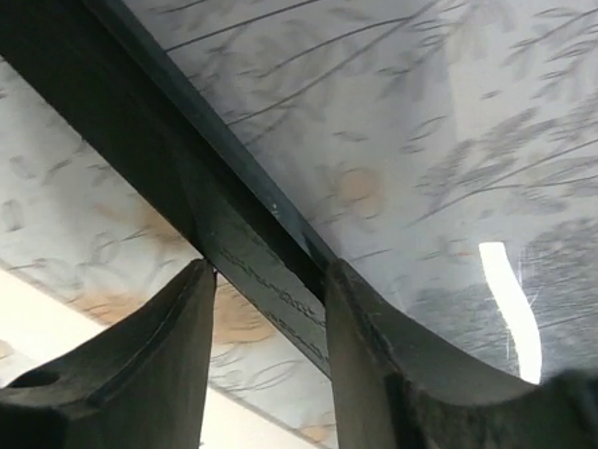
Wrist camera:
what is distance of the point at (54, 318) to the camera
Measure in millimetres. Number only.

165

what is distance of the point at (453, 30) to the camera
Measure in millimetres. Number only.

124

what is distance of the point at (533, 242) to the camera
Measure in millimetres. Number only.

163

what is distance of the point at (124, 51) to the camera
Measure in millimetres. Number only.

116

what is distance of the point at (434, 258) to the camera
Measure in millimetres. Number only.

163

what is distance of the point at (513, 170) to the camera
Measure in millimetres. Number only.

148

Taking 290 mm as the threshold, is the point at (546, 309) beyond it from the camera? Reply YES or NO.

NO

